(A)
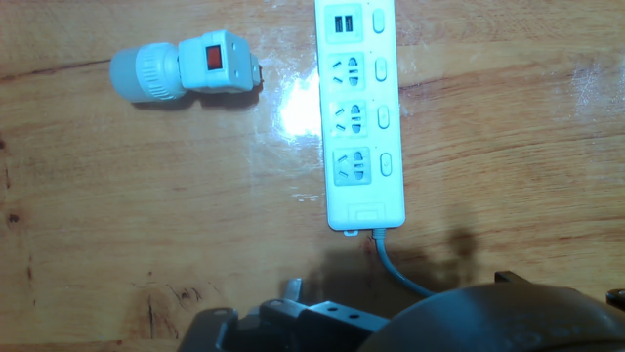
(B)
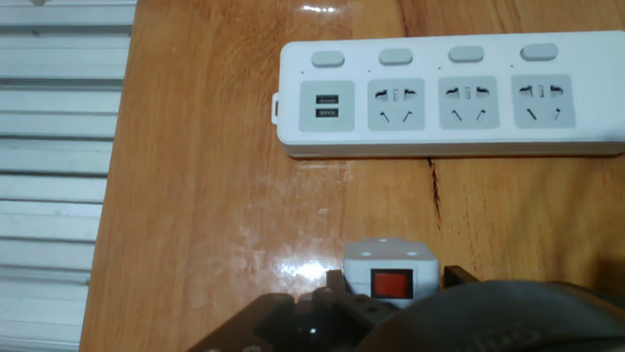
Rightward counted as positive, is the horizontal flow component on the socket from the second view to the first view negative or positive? Negative.
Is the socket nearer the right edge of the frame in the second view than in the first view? Yes.
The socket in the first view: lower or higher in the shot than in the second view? Lower.
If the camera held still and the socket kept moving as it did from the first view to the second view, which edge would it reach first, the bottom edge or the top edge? The top edge.
